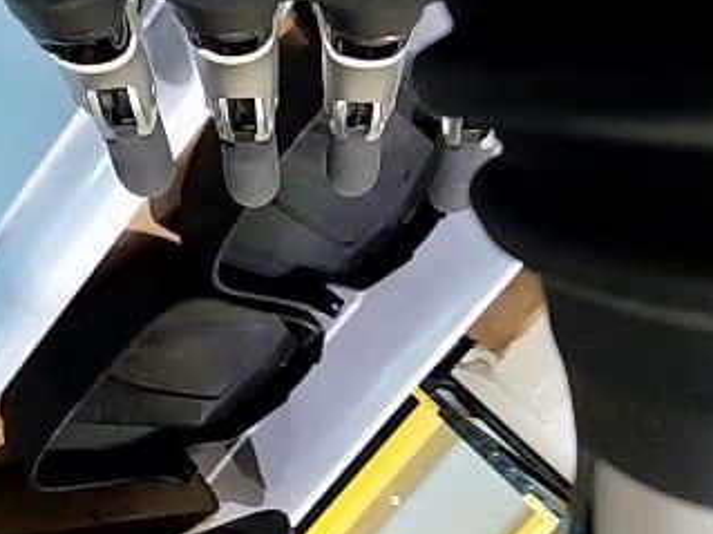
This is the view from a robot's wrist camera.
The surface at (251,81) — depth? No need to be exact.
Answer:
The estimated depth of the surface at (251,81) from the camera is 0.15 metres.
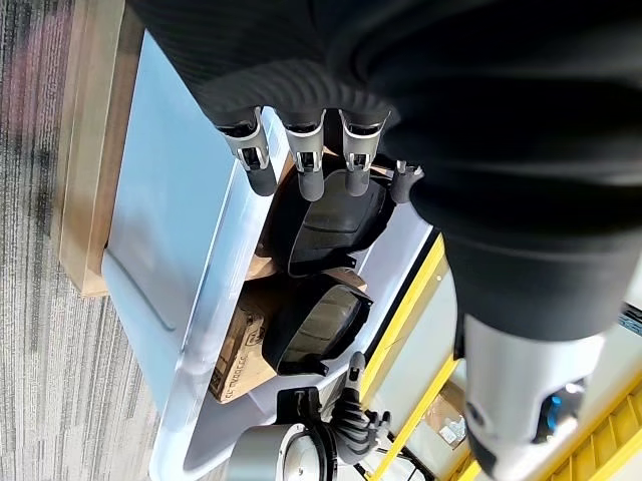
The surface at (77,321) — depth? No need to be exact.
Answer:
The estimated depth of the surface at (77,321) from the camera is 0.70 metres.
